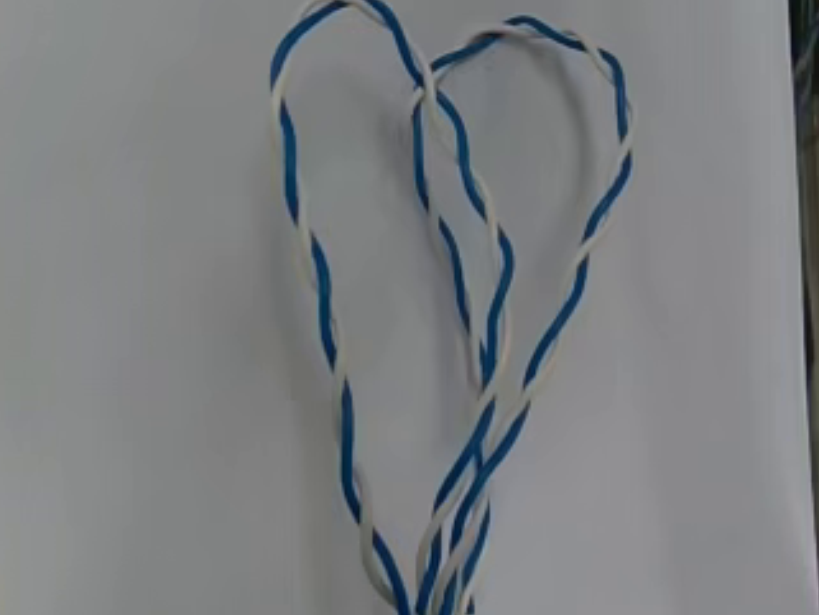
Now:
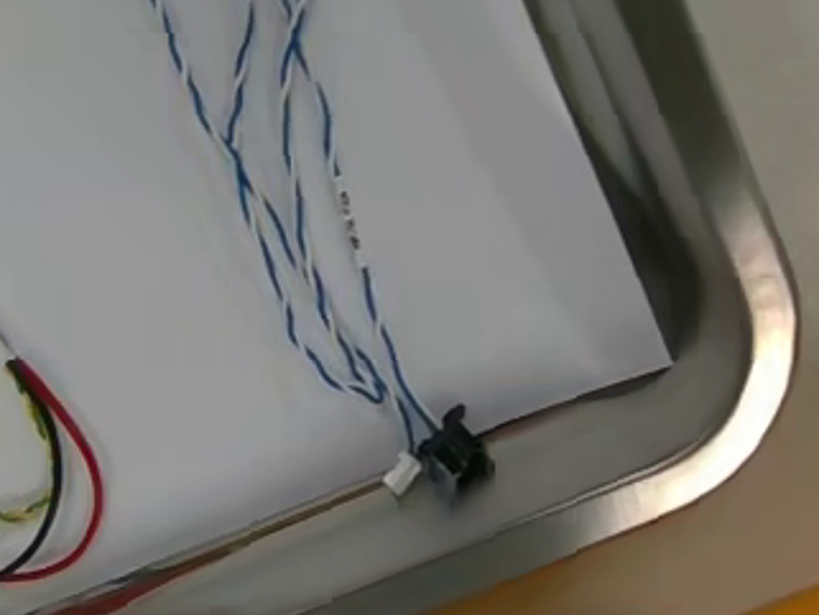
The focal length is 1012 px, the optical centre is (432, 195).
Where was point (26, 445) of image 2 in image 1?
out of view
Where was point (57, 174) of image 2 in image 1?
[54, 489]
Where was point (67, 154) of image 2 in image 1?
[80, 465]
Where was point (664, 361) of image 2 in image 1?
out of view
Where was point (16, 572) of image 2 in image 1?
out of view
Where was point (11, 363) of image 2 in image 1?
out of view
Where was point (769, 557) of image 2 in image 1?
out of view
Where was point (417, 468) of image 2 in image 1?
out of view
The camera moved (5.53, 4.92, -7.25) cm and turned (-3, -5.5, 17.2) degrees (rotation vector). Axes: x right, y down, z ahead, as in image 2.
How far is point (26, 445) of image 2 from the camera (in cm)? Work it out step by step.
In image 1: out of view, so can't triangulate
Estimated depth ≈ 22.8 cm
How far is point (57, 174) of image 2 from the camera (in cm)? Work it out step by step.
In image 1: (54, 489)
Lens distortion: small
With the camera's turn undone = (54, 489) rotated by (3, 5.5, -17.2) degrees = (255, 506)
Shift in y = 506 − 174 = 332 px
Pixels from centre = 506 − 195 = 311 px
Depth = (focal length × move down − pixels from centre × move ahead) ÷ shift = (1012 × 4.92 − 311 × (-7.25)) ÷ 332 = (4979.04 − (-2254.75)) ÷ 332 = 7233.79 ÷ 332 = 21.8 cm
